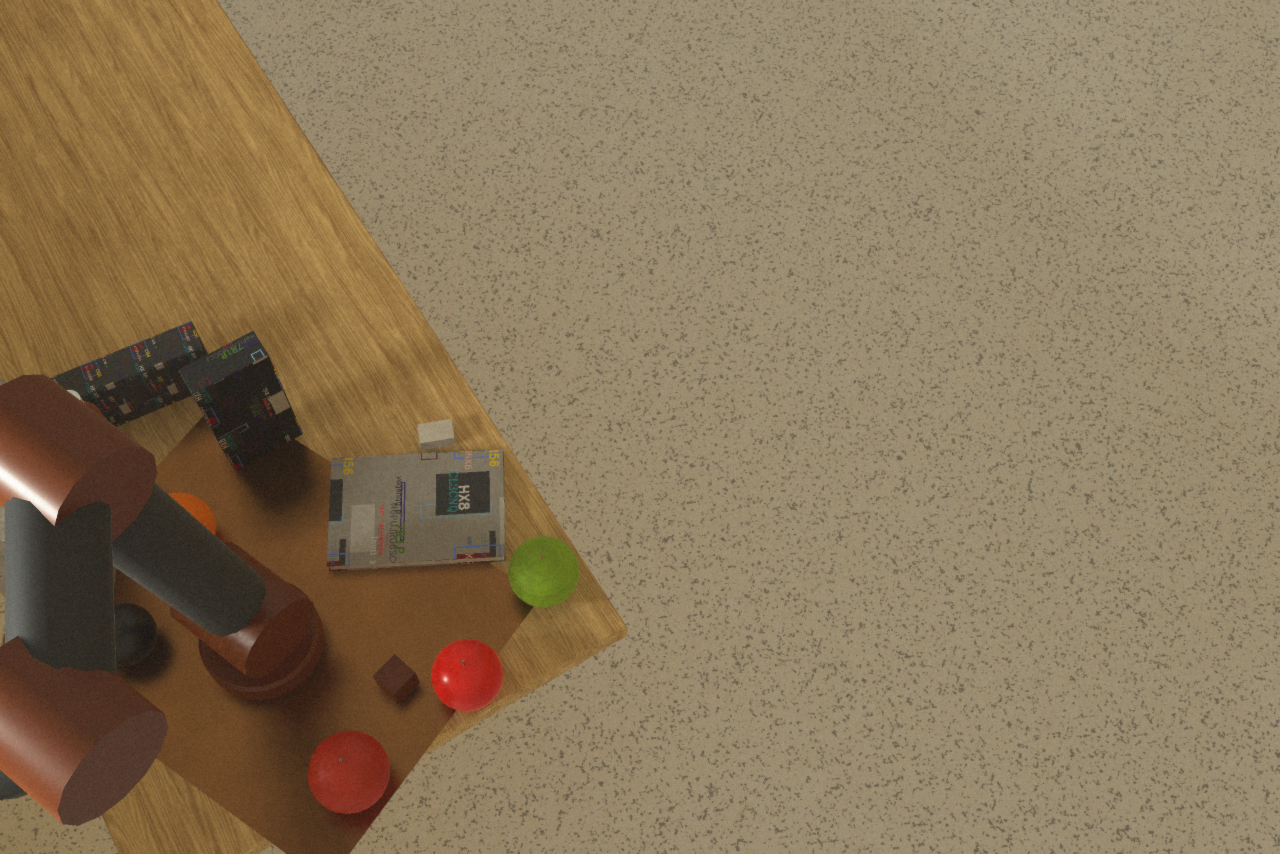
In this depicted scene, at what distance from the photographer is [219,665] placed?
1534 mm

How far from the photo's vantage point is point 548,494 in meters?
2.355

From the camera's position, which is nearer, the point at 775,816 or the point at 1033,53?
the point at 775,816

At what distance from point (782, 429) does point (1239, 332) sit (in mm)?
806

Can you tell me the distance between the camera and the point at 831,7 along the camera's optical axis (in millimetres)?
2846

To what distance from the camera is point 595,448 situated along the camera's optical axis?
2393 mm

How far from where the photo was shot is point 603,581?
2.283 meters

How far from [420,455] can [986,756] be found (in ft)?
3.289

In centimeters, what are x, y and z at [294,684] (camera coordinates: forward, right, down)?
(154.7, -36.4, 27.1)

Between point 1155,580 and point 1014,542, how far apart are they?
22.1 centimetres

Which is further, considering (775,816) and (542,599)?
(775,816)

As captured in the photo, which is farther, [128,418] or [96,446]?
[128,418]

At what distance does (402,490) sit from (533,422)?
0.774 m

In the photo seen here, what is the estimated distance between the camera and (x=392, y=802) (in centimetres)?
212.3

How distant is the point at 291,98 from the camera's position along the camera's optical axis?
9.001 feet

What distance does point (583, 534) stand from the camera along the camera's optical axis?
91.39 inches

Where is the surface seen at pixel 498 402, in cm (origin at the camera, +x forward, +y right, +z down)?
(243.5, -23.5, -4.1)
